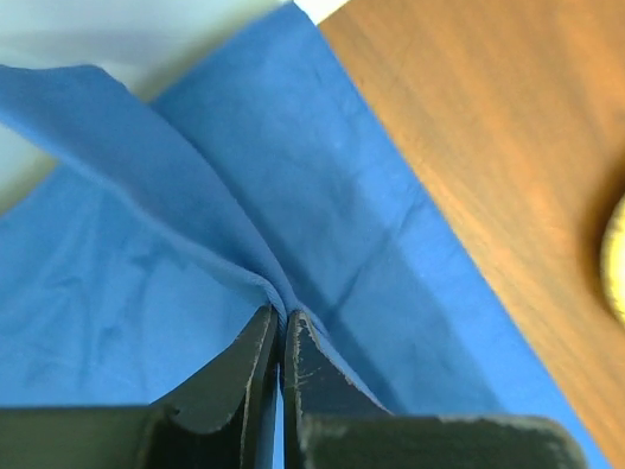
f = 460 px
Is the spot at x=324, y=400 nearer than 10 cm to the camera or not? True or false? True
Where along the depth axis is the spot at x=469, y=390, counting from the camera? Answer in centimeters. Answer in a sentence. That's 28.4 cm.
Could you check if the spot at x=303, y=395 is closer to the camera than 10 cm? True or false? True
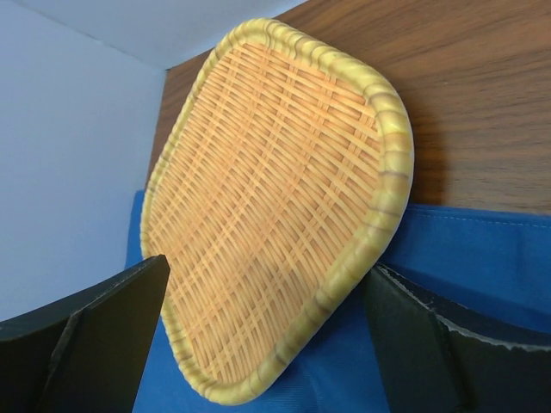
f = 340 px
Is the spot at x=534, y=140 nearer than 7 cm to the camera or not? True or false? False
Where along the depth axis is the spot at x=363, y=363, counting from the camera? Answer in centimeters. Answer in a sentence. That's 14.2 cm.
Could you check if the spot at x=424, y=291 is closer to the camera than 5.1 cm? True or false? False
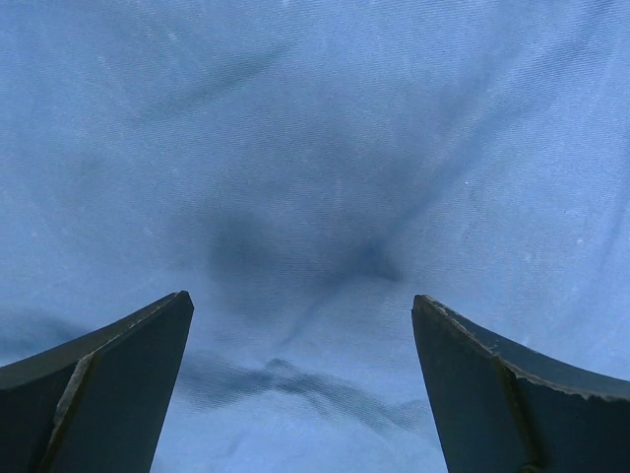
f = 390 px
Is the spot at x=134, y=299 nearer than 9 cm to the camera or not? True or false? False
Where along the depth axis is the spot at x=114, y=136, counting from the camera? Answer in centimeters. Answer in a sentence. That's 14.6 cm.
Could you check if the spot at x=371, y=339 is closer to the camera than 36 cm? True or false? True
